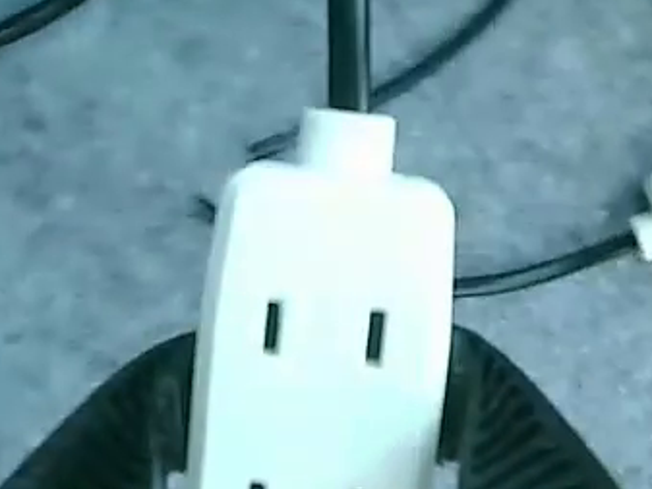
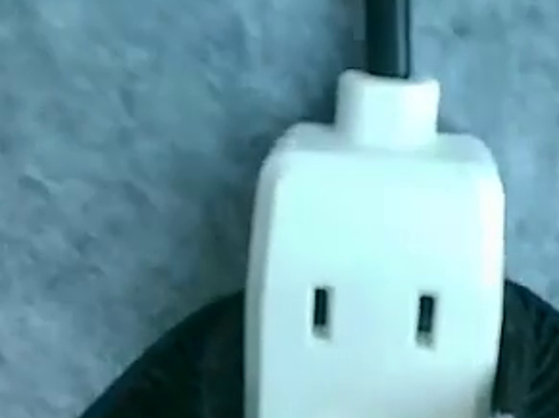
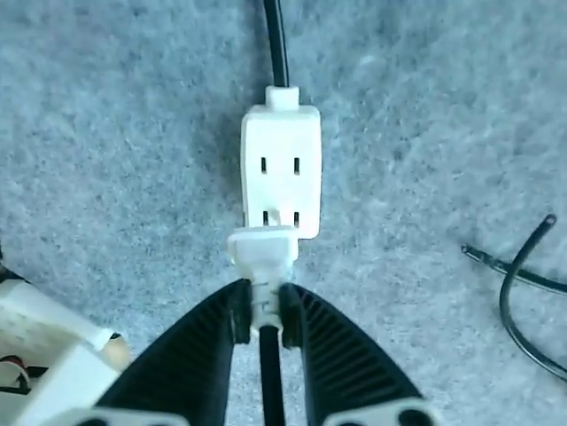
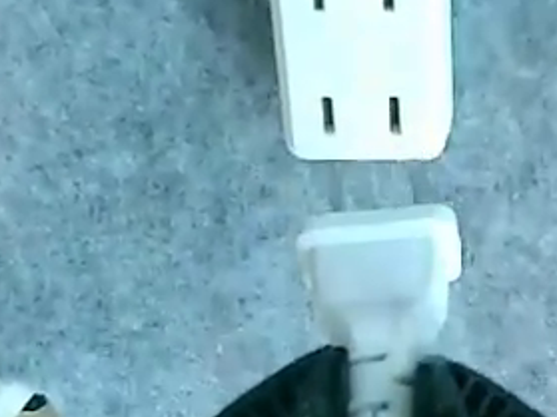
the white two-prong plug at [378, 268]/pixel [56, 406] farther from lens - pixel [56, 406]
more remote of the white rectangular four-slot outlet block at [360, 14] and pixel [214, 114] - pixel [214, 114]
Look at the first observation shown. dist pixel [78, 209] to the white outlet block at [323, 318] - 12.0cm
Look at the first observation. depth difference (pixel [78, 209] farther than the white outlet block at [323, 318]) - 10.2cm
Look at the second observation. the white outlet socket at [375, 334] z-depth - 10.1cm
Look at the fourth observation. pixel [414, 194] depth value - 18.5cm
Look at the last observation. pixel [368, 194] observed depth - 18.8cm
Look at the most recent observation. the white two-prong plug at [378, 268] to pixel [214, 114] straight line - 6.3cm
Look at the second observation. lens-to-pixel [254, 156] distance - 11.2cm
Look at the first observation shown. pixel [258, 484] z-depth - 11.8cm
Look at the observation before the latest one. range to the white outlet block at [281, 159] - 14.2cm
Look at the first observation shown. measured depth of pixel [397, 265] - 11.5cm
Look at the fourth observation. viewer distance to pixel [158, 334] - 21.7cm
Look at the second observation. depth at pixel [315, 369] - 10.4cm
